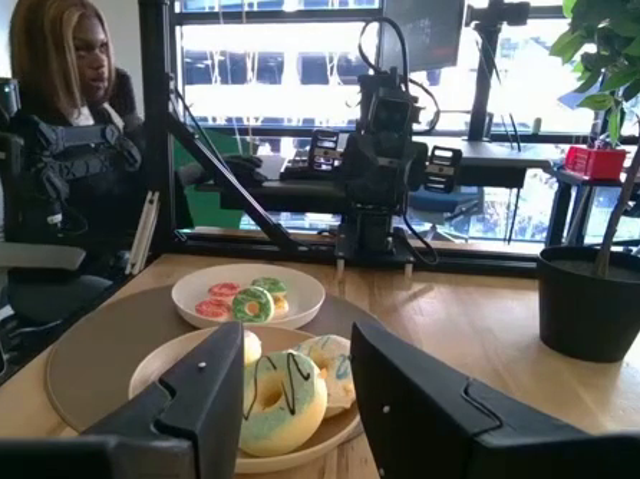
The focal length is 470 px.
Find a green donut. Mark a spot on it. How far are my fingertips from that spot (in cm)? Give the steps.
Where the fingertips would meet: pixel (305, 339), depth ≈ 10.9 cm
Green donut: pixel (254, 303), depth ≈ 55.5 cm
Ahead = object depth - fingertip depth = 55.5 - 10.9 = 44.6 cm
Right of the fingertips ≈ -1.7 cm
Down from the fingertips ≈ 3.3 cm
Straight-line distance = √(ahead² + right² + down²) = √(44.6² + (-1.7)² + 3.3²) = 44.8 cm
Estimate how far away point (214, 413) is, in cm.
6.8
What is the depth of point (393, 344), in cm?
9.1
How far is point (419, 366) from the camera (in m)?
0.080
